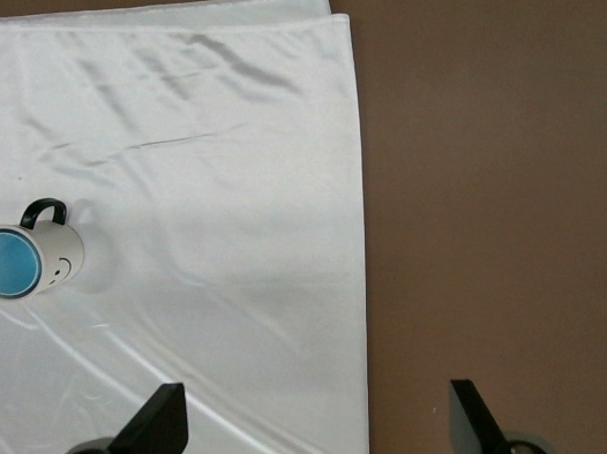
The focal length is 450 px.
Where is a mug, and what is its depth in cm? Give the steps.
Location: (24, 258)
Endpoints: (12, 226), (44, 289)
Size in the image = √((44 − 12)² + (289 − 226)²) = 71 px
Physical size ≈ 8.4 cm
Depth = focal length × physical size ÷ size in the image = 450 × 8.4 ÷ 71 = 53.2 cm
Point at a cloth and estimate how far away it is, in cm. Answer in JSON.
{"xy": [190, 128], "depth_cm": 57.8}
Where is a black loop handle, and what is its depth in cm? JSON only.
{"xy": [37, 206], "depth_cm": 55.1}
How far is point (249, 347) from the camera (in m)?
0.619
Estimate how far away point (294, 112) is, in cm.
56.9
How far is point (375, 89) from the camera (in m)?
0.563
